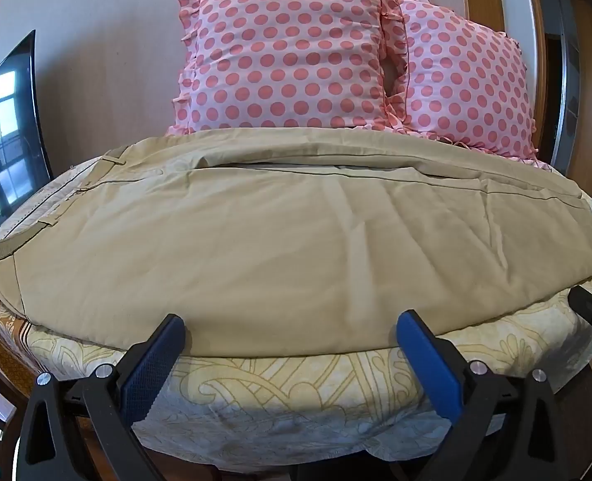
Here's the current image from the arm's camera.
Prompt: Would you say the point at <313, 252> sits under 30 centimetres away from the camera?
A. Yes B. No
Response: A. Yes

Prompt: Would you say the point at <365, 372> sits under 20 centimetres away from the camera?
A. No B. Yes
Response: B. Yes

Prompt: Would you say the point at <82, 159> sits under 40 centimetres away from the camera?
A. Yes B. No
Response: B. No

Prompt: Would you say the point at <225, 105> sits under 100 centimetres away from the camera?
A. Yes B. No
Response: A. Yes

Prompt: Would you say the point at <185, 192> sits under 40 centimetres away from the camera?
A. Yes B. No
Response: A. Yes

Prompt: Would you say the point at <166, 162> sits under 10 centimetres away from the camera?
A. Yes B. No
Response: B. No

